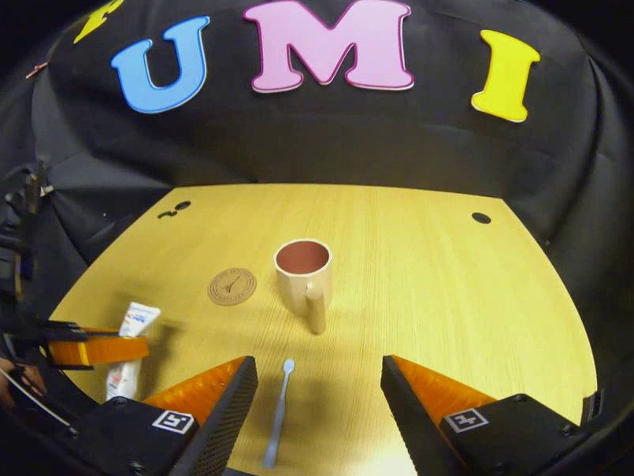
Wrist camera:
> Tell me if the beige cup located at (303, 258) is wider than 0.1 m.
nope
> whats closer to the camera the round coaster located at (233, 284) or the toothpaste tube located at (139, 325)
the toothpaste tube
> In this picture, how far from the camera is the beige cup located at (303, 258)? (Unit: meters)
approx. 0.37 m
